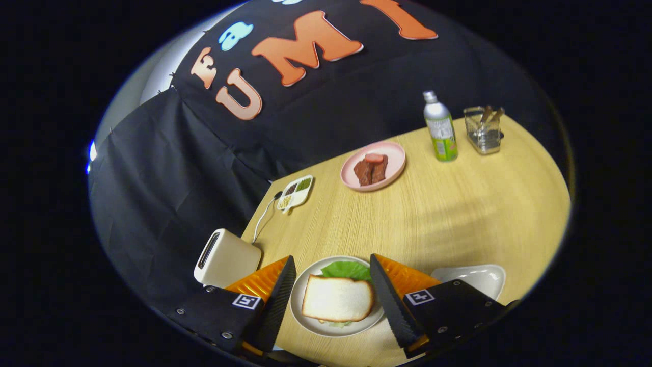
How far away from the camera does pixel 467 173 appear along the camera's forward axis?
0.898 feet

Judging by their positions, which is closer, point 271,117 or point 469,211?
point 469,211

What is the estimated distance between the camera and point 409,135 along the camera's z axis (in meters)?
0.512

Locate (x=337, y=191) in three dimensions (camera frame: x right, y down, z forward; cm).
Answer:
(2.1, 0.4, 50.2)

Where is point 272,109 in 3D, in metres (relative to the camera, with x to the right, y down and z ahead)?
(-0.267, -0.430, 0.659)

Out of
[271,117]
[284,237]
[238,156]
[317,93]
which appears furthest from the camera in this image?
[238,156]

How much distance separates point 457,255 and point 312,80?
28.23 inches

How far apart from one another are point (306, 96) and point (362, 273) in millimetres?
687

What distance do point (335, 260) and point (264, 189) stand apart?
95.6cm

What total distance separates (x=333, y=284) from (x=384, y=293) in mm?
201

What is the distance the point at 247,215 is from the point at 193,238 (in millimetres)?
434

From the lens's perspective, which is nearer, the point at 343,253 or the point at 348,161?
the point at 343,253

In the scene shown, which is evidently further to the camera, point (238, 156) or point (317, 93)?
point (238, 156)

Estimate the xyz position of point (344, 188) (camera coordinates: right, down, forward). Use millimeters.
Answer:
(42, -6, 492)

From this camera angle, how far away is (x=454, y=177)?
0.293 meters

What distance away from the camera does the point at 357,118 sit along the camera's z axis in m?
0.585

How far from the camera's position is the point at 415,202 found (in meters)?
0.318

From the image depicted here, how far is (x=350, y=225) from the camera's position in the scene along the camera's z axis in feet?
1.236

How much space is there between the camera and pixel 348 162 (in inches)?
21.38

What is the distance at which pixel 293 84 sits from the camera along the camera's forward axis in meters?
0.524

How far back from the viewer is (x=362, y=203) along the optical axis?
1.333 feet

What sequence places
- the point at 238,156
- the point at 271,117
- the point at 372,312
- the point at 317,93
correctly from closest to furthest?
1. the point at 372,312
2. the point at 317,93
3. the point at 271,117
4. the point at 238,156

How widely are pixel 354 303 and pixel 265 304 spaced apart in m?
0.208
